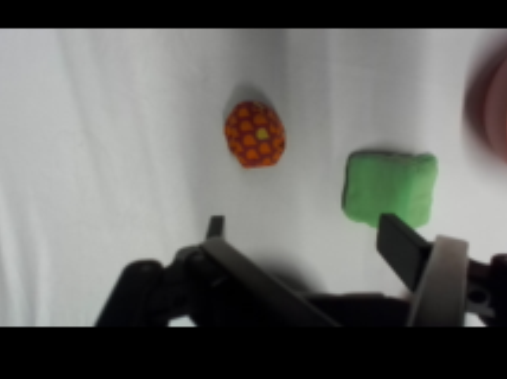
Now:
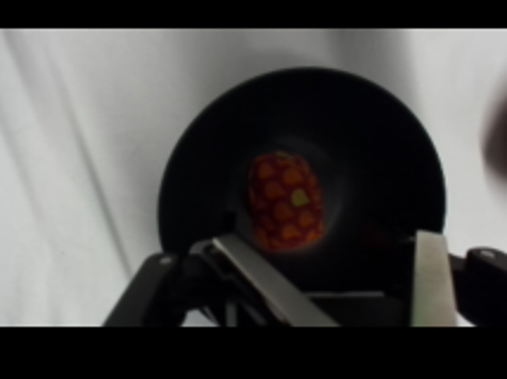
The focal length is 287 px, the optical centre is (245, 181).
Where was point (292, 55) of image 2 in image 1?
[283, 250]
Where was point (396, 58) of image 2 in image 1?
[345, 258]
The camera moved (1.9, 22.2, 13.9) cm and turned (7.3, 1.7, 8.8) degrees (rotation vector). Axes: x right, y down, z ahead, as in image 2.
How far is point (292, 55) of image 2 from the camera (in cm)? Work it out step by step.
Match in image 1: (283, 250)
Lens distortion: small
Corrected for the turn = (283, 250) rotated by (-7.3, -1.7, -8.8) degrees = (289, 283)
Shift in y = 283 - 55 = 228 px
Pixels from centre = 283 - 181 = 102 px
Depth = (focal length × move down - pixels from centre × move ahead) / shift = (287 × 22.2 - 102 × 13.9) / 228 = (6371.4 - 1417.8) / 228 = 4953.6 / 228 = 21.7 cm
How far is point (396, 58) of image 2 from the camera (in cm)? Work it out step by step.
Match in image 1: (345, 258)
Lens distortion: small
Corrected for the turn = (345, 258) rotated by (-7.3, -1.7, -8.8) degrees = (353, 281)
Shift in y = 281 - 58 = 223 px
Pixels from centre = 281 - 181 = 100 px
Depth = (focal length × move down - pixels from centre × move ahead) / shift = (287 × 22.2 - 100 × 13.9) / 223 = (6371.4 - 1390) / 223 = 4981.4 / 223 = 22.3 cm
